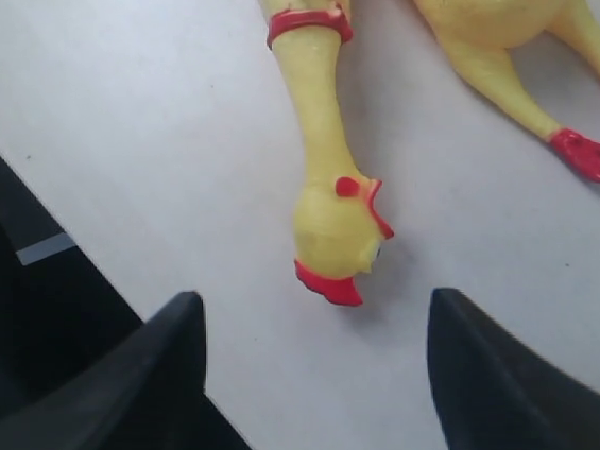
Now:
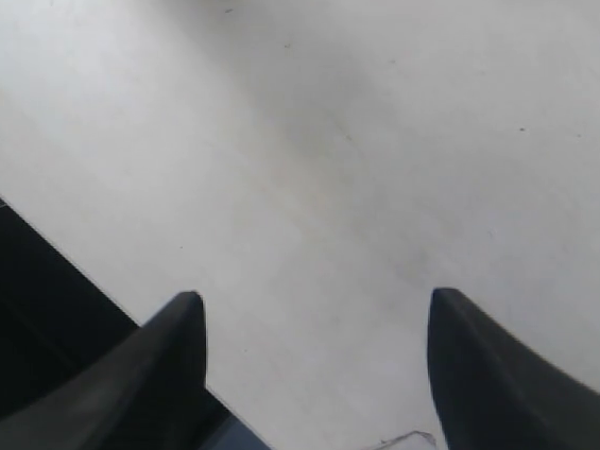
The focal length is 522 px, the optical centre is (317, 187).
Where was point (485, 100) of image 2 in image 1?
[534, 234]
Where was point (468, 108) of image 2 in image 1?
[518, 240]
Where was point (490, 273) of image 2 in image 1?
hidden
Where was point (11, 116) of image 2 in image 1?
[123, 211]
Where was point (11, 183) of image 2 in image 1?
[118, 269]
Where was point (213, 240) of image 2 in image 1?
[283, 336]
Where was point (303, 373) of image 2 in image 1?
out of view
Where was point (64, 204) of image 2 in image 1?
[160, 291]
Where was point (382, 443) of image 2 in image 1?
out of view
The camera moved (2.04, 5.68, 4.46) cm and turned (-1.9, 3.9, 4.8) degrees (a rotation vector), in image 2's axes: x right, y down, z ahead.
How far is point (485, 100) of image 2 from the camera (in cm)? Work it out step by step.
In image 1: (534, 234)
Lens distortion: small
With the camera's turn undone = (534, 234) rotated by (1.9, -3.9, -4.8) degrees = (495, 199)
Shift in y = 199 - 100 = 99 px
Pixels from centre = 199 - 187 = 12 px
Depth = (focal length × move down - pixels from centre × move ahead) / shift = (522 × 5.68 - 12 × 4.46) / 99 = (2964.96 - 53.52) / 99 = 2911.44 / 99 = 29.4 cm
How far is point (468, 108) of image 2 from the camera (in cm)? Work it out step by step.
In image 1: (518, 240)
Lens distortion: small
With the camera's turn undone = (518, 240) rotated by (1.9, -3.9, -4.8) degrees = (481, 206)
Shift in y = 206 - 108 = 98 px
Pixels from centre = 206 - 187 = 19 px
Depth = (focal length × move down - pixels from centre × move ahead) / shift = (522 × 5.68 - 19 × 4.46) / 98 = (2964.96 - 84.74) / 98 = 2880.22 / 98 = 29.4 cm
